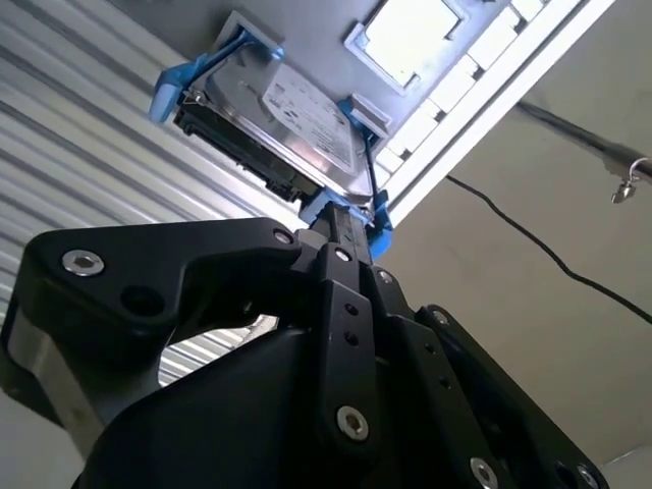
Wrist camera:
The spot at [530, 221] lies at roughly 1290 mm from the camera.
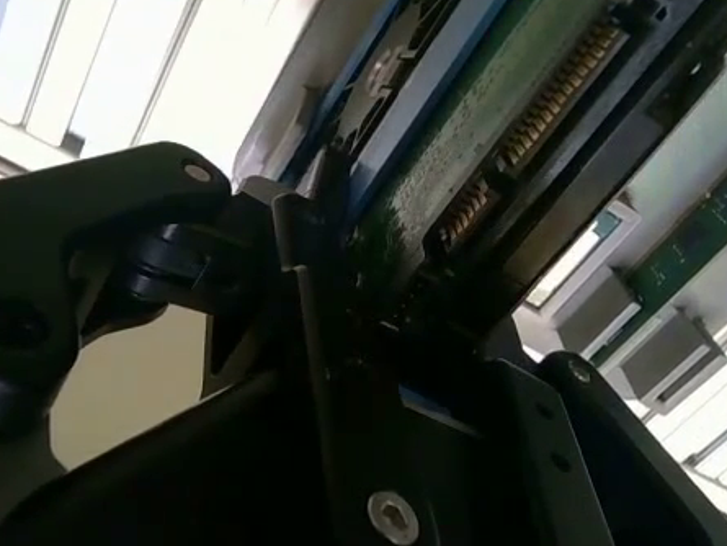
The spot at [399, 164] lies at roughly 130 mm from the camera.
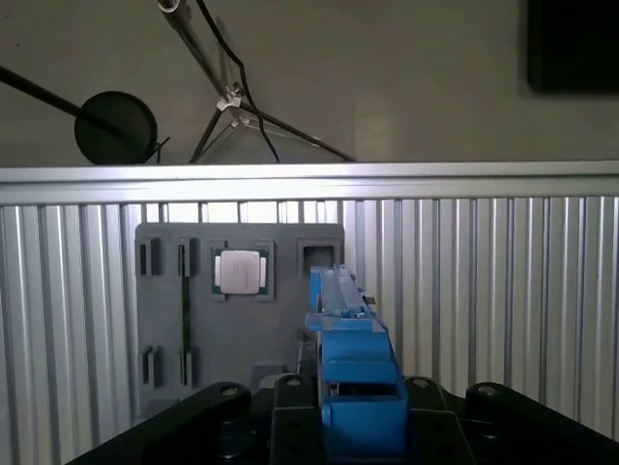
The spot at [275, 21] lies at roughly 1176 mm from the camera.
